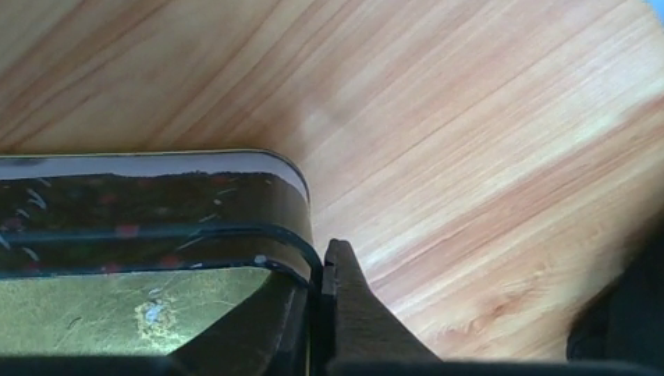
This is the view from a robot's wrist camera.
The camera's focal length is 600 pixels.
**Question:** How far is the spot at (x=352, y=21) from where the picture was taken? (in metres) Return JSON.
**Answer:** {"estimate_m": 0.139}

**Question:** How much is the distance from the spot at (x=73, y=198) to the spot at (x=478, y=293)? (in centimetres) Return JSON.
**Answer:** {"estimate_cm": 15.3}

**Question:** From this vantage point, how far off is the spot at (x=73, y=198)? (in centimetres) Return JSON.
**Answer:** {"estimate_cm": 13.5}

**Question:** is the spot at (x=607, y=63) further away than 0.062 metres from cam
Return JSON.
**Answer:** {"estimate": true}

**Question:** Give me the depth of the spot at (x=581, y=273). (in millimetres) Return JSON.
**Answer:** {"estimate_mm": 228}

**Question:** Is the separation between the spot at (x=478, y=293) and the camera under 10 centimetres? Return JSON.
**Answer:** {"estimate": false}

